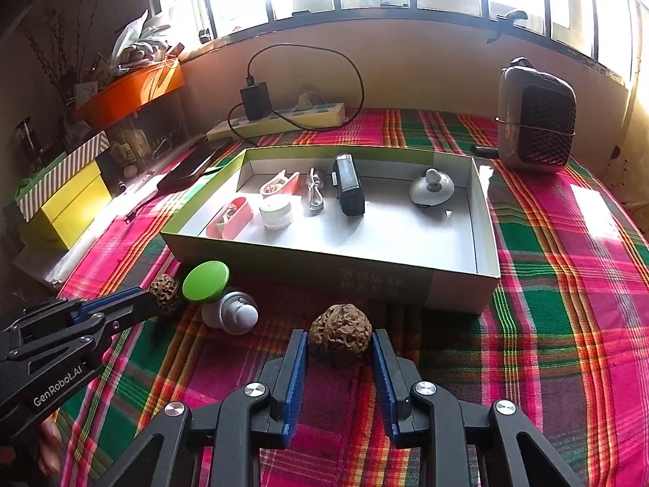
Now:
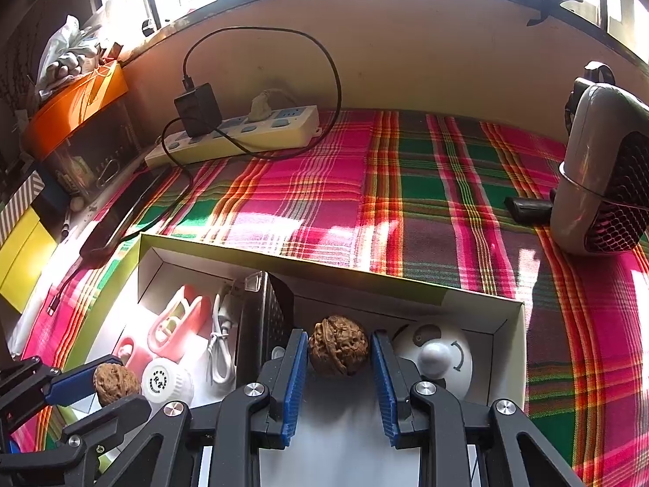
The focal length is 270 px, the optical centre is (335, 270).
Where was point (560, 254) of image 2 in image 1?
[510, 170]
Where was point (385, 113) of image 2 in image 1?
[390, 110]
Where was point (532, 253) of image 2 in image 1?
[488, 167]
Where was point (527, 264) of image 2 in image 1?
[485, 170]
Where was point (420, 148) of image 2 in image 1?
[415, 126]
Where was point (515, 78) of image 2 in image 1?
[480, 82]
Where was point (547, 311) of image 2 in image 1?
[500, 186]
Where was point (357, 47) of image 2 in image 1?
[370, 65]
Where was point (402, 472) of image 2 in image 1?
[432, 235]
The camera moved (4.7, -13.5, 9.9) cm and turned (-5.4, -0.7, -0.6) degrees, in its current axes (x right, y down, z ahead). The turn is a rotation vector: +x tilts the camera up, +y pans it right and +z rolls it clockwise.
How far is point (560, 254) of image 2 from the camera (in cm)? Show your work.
Same point in image 1: (510, 170)
Lens distortion: too large to triangulate
Depth by eye: about 15.2 cm
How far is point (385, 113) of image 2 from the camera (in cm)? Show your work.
Same point in image 1: (390, 110)
Lens distortion: too large to triangulate
Depth by eye: about 31.3 cm
